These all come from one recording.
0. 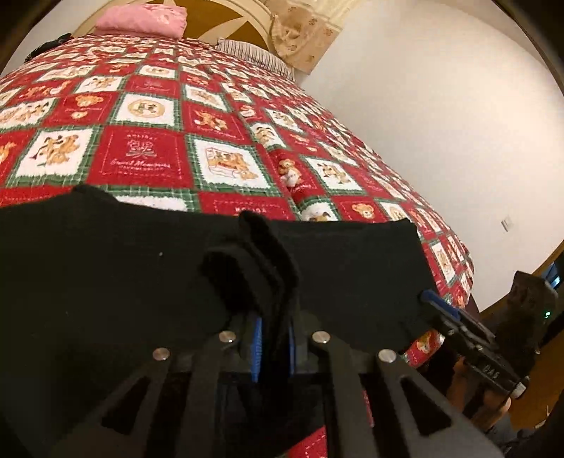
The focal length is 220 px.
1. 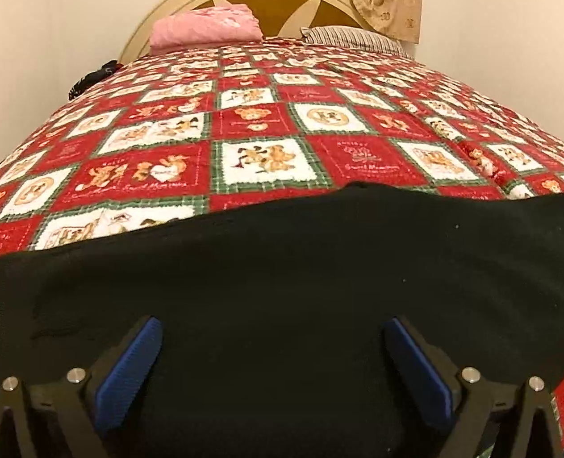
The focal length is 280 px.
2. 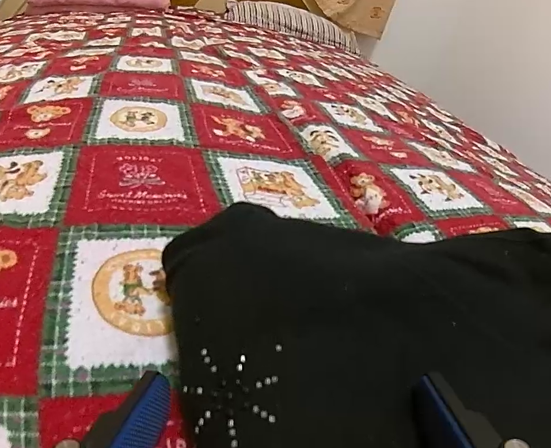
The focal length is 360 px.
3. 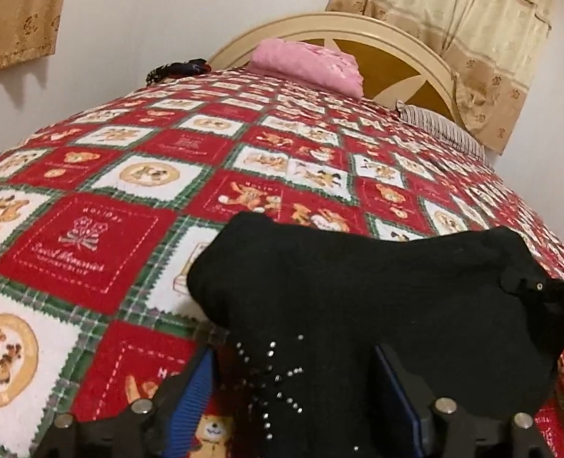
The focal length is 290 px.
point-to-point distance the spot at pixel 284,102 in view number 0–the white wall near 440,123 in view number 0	1.368 meters
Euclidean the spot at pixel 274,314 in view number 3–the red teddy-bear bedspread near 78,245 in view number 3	0.131 meters
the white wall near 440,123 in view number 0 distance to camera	1.059 meters
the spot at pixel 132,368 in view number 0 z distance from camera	0.066 meters
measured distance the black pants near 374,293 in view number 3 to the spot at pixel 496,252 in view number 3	0.141 meters
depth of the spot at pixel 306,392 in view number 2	0.101 meters
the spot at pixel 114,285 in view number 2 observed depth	0.142 meters
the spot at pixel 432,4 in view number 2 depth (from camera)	1.687 meters
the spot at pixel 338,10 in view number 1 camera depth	1.298 meters
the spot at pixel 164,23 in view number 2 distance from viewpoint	0.839 meters
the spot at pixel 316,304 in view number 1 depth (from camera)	0.116 meters
